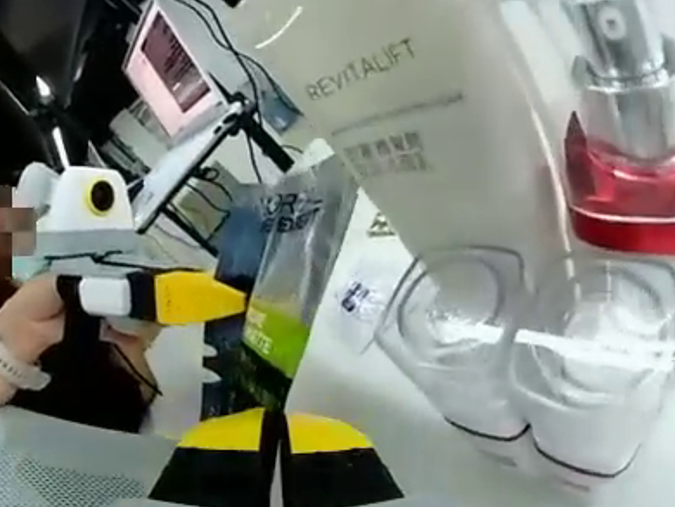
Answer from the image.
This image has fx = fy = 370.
The white Revitalift tube at [402, 96] or the sachet at [286, 286]: which one is nearer the camera? Answer: The white Revitalift tube is the nearer one.
depth check: the surface at [376, 173] beyond the surface at [326, 369]? Answer: No
How far is the surface at [450, 141] from me, looking through this camera, in centimeters? Answer: It's 6.5 cm away.
Is it the surface at [279, 348] or the surface at [507, 426] that's closer to the camera? Answer: The surface at [507, 426] is closest.
What depth does the camera see the surface at [250, 455] at, in centimeters? Answer: Roughly 7.7 cm from the viewpoint.
Find the distance between the surface at [459, 210] and the camera. Report lengths in centimeters. Answer: 7.8 cm.
The sachet at [286, 286] is how far from the white Revitalift tube at [402, 96], in centimeters? Answer: Around 9.9 cm, point to point.
